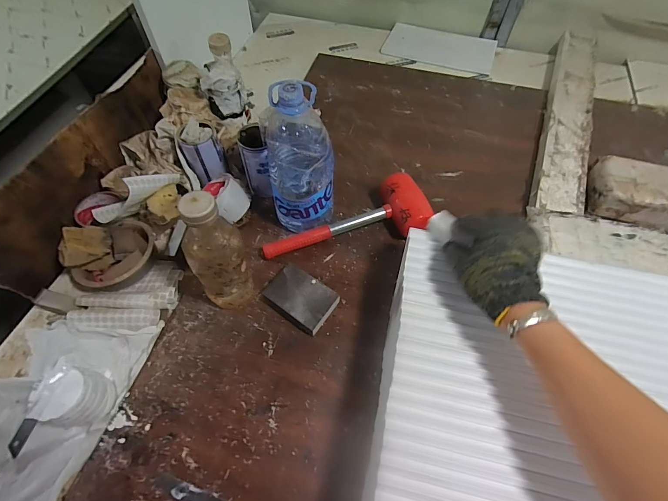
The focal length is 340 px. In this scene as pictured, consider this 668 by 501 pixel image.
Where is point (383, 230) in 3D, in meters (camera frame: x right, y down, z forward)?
(0.089, -0.037, 0.618)

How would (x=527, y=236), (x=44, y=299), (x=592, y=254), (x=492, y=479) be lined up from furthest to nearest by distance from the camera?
(x=44, y=299), (x=592, y=254), (x=527, y=236), (x=492, y=479)

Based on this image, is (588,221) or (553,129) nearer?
(588,221)

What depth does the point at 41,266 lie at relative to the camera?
2.033 ft

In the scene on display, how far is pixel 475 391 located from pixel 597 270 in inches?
10.30

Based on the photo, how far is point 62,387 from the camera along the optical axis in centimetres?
43.3

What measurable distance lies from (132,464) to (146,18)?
0.76 m

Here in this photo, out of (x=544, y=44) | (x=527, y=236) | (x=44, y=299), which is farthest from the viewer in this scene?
(x=544, y=44)

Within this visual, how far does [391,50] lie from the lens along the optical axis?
970 millimetres

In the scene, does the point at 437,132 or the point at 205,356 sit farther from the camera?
the point at 437,132

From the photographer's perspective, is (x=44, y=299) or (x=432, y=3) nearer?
(x=44, y=299)

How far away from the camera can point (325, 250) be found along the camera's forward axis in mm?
598

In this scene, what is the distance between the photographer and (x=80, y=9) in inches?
45.15

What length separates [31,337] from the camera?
0.54 metres

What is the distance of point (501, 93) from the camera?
840 millimetres

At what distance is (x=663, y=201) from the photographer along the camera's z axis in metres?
0.58

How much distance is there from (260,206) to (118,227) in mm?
250

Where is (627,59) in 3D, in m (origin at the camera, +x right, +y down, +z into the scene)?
(0.796, -0.518, 0.933)

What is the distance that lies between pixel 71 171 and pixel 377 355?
24.19 inches

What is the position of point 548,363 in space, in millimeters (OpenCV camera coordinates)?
(193, 101, 310)

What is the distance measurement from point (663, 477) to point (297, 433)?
35.7cm

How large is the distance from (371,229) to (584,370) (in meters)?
0.38

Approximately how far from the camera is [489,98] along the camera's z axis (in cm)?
82.7
